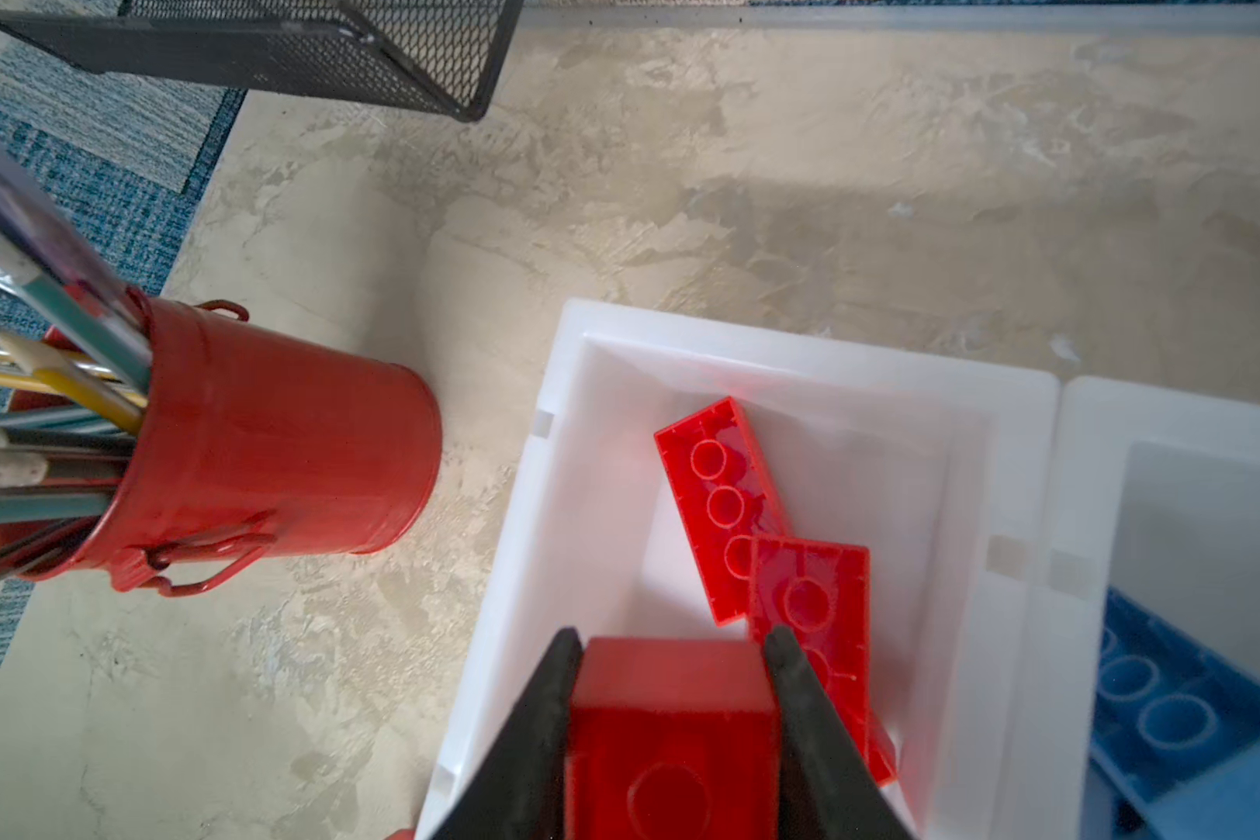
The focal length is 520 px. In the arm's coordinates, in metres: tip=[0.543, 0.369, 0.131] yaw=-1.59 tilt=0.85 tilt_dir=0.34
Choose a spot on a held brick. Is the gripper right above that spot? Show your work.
Held brick: pixel (671, 719)
Spot straight below the gripper: (664, 672)
Error right in the picture ≈ 0.010 m
Error up in the picture ≈ -0.001 m
Picture right, in the arm's axes = (cos(yaw), sin(yaw)) = (cos(-1.59), sin(-1.59)) = (-0.019, -1.000)
Picture up, in the arm's axes = (-sin(yaw), cos(yaw)) = (1.000, -0.019)
Move = error right × picture right + error up × picture up = 0.010 × (-0.019, -1.000) + (-0.001) × (1.000, -0.019) = (-0.001, -0.010) m
New position = tip + move = (0.543, 0.369) + (-0.001, -0.010) = (0.542, 0.359) m
Length of the move = √((-0.001)² + (-0.010)²) = 0.010 m
Lined up (within 0.02 m)? 0.010 < 0.02, so yes
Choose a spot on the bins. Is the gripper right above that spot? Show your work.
Bins: pixel (780, 354)
Spot straight below the gripper: (664, 672)
Error right in the picture ≈ 0.021 m
Error up in the picture ≈ 0.060 m
Picture right, in the arm's axes = (cos(yaw), sin(yaw)) = (cos(-1.59), sin(-1.59)) = (-0.019, -1.000)
Picture up, in the arm's axes = (-sin(yaw), cos(yaw)) = (1.000, -0.019)
Move = error right × picture right + error up × picture up = 0.021 × (-0.019, -1.000) + 0.060 × (1.000, -0.019) = (0.060, -0.022) m
New position = tip + move = (0.543, 0.369) + (0.060, -0.022) = (0.603, 0.347) m
Length of the move = √(0.060² + (-0.022)²) = 0.064 m
Lined up (within 0.02 m)? 0.064 ≥ 0.02, so no
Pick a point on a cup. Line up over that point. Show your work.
Cup: pixel (271, 430)
Spot straight below the gripper: (664, 672)
Error right in the picture ≈ -0.164 m
Error up in the picture ≈ 0.060 m
Picture right, in the arm's axes = (cos(yaw), sin(yaw)) = (cos(-1.59), sin(-1.59)) = (-0.019, -1.000)
Picture up, in the arm's axes = (-sin(yaw), cos(yaw)) = (1.000, -0.019)
Move = error right × picture right + error up × picture up = -0.164 × (-0.019, -1.000) + 0.060 × (1.000, -0.019) = (0.063, 0.163) m
New position = tip + move = (0.543, 0.369) + (0.063, 0.163) = (0.606, 0.532) m
Length of the move = √(0.063² + 0.163²) = 0.175 m
Lined up already (within 0.02 m)? 0.175 ≥ 0.02, so no
